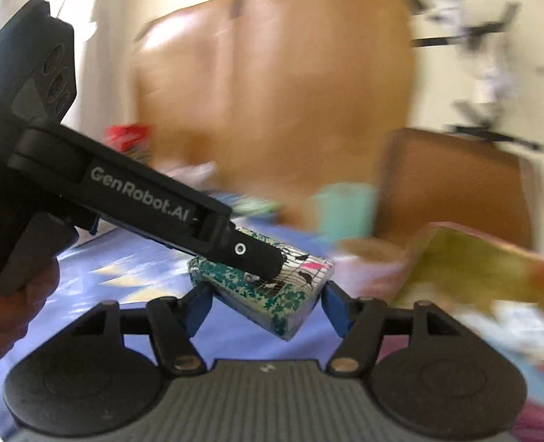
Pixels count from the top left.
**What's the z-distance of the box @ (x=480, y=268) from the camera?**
Maybe 328 millimetres.

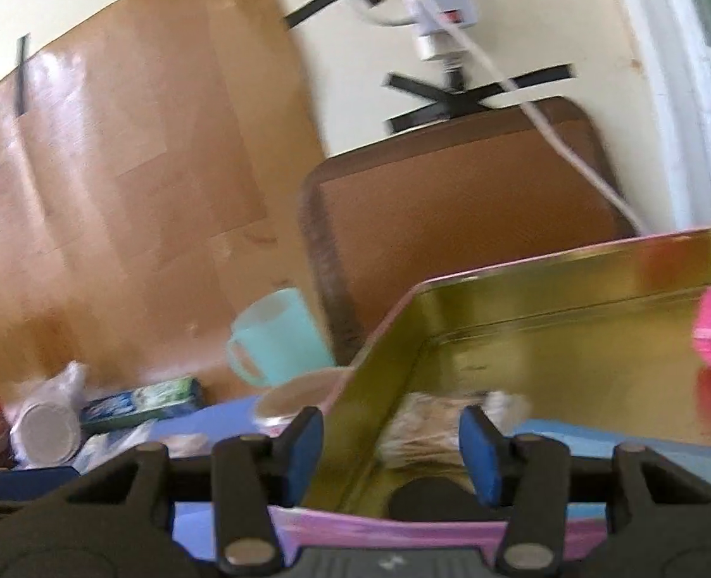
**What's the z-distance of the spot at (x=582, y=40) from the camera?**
Maybe 461 millimetres.

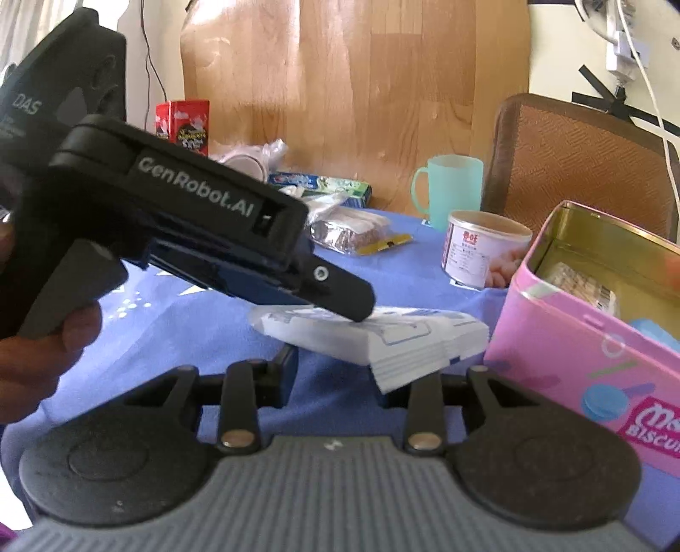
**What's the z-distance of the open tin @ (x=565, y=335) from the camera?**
Maybe 116 millimetres.

